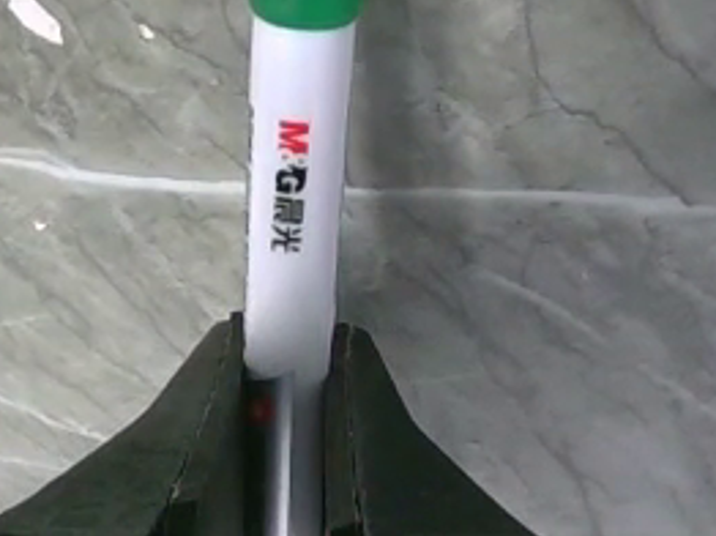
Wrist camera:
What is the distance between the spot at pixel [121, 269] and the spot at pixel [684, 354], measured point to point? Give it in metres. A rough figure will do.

0.08 m

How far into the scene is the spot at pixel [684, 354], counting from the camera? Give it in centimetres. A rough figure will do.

14 cm

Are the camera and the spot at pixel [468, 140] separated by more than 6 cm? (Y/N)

Y

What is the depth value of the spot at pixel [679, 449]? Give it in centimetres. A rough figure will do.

15 cm

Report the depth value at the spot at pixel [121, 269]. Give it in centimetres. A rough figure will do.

16 cm

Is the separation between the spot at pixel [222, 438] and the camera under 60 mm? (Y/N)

N

